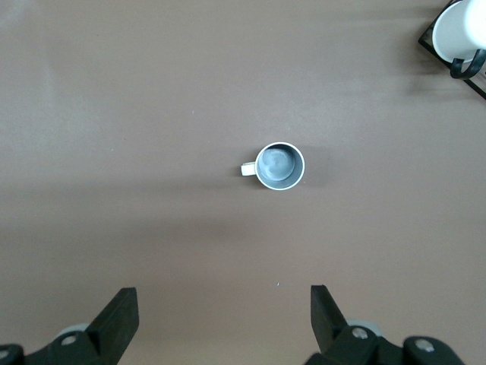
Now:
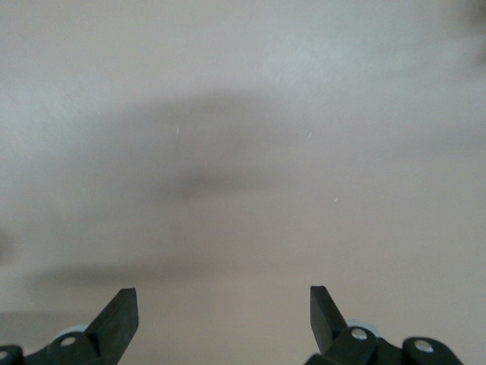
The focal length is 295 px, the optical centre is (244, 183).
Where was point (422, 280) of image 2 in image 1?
[371, 262]
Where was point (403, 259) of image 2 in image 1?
[356, 241]
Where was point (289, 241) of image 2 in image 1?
[266, 213]
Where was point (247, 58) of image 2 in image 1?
[251, 67]
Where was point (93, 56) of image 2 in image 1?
[142, 51]
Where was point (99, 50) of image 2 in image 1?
[147, 48]
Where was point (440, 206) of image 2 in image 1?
[385, 197]
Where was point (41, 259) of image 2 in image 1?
[60, 205]
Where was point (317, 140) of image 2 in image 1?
[295, 132]
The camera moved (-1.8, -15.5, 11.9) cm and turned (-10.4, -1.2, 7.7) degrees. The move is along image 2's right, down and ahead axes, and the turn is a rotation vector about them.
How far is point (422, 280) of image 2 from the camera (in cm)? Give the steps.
Match in image 1: (371, 262)
Lens distortion: small
With the camera's turn undone = (371, 262) rotated by (10.4, 1.2, -7.7) degrees = (381, 190)
Parallax in y = 190 - 280 = -90 px
Pixels from centre = 190 - 183 = 7 px
Depth = (focal length * move down - pixels from centre * move ahead) / parallax = (295 * (-15.5) - 7 * 11.9) / (-90) = (-4572.5 - 83.3) / (-90) = -4655.8 / (-90) = 51.7 cm
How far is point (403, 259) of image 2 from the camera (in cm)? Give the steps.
Match in image 1: (356, 241)
Lens distortion: small
With the camera's turn undone = (356, 241) rotated by (10.4, 1.2, -7.7) degrees = (365, 171)
Parallax in y = 171 - 259 = -88 px
Pixels from centre = 171 - 183 = -12 px
Depth = (focal length * move down - pixels from centre * move ahead) / parallax = (295 * (-15.5) - (-12) * 11.9) / (-88) = (-4572.5 - (-142.8)) / (-88) = -4429.7 / (-88) = 50.3 cm
